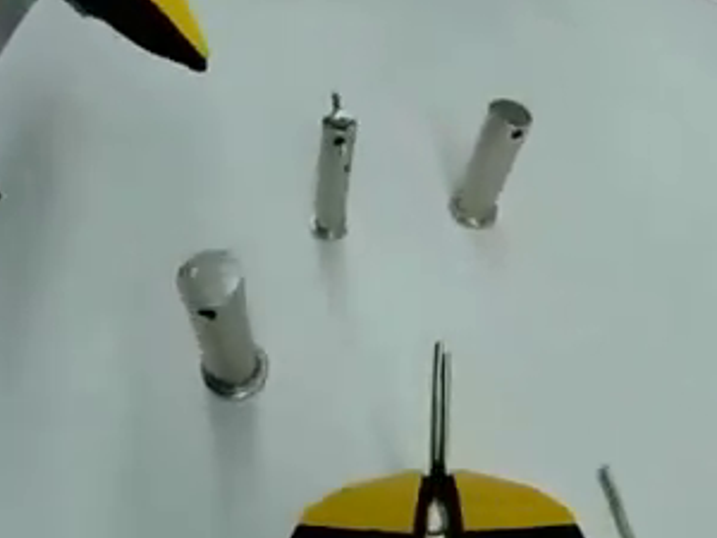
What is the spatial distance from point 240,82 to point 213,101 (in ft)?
0.08

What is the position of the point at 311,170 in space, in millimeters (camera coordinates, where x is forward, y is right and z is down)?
(256, -24, -50)

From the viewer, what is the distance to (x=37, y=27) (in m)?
0.33

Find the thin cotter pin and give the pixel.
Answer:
(433, 386)

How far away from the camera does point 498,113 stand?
0.20m

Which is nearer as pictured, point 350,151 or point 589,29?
point 350,151

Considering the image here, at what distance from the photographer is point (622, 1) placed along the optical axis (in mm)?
479

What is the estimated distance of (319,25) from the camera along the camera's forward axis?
34.5cm

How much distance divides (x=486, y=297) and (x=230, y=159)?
0.15m

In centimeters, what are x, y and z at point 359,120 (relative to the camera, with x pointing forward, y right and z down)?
(28.3, 0.0, -8.5)

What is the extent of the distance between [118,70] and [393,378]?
0.27m

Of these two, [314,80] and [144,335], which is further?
[314,80]

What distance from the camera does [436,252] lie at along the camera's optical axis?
23.4cm

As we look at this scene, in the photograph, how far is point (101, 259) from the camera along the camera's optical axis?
0.21 m

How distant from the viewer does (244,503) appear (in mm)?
162

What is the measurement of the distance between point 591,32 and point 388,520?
1.539ft

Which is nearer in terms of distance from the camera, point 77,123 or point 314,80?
point 77,123

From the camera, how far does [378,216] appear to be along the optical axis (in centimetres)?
24.3
